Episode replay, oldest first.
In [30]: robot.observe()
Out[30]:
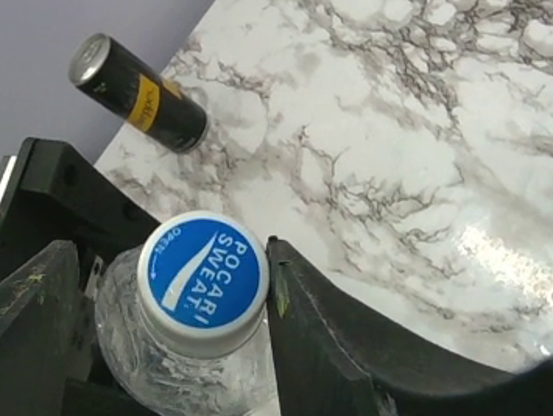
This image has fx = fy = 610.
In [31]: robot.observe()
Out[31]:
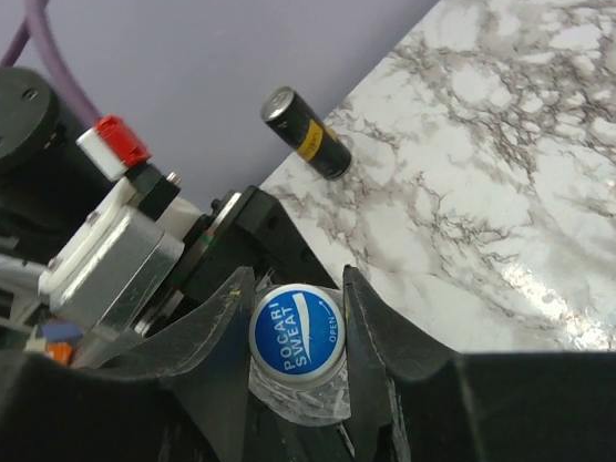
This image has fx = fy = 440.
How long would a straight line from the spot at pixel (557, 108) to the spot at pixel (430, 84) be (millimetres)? 190
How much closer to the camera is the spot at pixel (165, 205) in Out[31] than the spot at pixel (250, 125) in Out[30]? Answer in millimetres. 436
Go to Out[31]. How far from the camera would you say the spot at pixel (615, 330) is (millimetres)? 340
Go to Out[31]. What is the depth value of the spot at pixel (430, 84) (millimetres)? 608
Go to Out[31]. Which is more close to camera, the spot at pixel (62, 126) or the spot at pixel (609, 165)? spot at pixel (62, 126)
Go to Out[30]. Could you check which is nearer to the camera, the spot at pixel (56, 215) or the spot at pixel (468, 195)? spot at pixel (56, 215)
